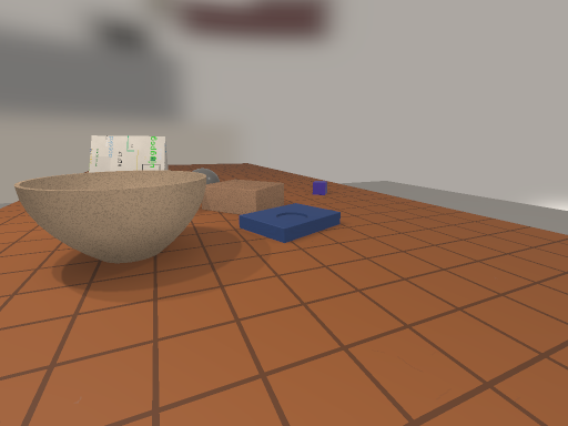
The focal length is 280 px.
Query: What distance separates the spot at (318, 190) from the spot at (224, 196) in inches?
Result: 10.0
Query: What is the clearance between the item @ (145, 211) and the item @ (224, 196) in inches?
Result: 4.4
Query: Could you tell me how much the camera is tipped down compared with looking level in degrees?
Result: 14
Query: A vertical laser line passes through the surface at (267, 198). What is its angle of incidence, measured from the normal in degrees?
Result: 90
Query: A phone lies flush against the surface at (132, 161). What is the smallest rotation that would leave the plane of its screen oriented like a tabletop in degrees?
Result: 65
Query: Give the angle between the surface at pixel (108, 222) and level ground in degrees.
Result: 66
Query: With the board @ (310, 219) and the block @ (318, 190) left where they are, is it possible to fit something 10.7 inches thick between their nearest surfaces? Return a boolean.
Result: false
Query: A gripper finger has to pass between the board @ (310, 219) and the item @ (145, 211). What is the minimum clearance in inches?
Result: 2.8
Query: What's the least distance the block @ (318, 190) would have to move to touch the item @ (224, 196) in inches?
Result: 5.4
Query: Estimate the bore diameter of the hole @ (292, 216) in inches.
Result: 1.7
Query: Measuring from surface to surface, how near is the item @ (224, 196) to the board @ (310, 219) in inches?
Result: 1.1
